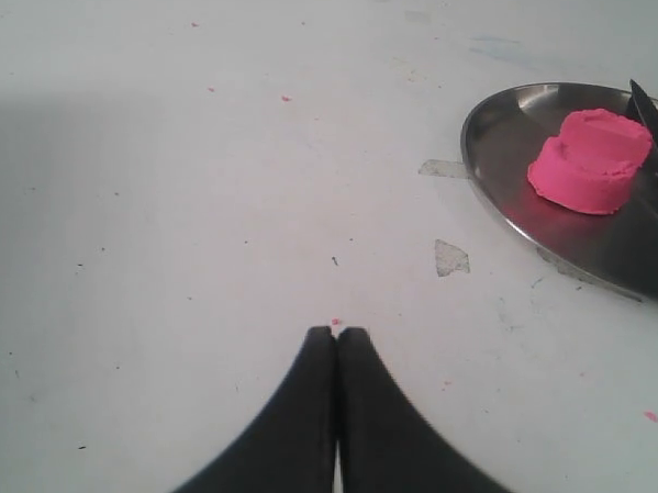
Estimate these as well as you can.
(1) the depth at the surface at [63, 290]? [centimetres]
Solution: Approx. 30.0 centimetres.
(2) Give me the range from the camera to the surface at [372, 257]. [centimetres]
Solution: Approx. 34.0 centimetres.
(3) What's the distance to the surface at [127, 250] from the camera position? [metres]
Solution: Approx. 0.324 metres.
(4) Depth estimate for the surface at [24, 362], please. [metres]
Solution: Approx. 0.269 metres.
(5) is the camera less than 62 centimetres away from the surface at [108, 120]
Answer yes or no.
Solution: Yes.
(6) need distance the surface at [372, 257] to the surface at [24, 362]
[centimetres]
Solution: Approx. 19.6 centimetres.
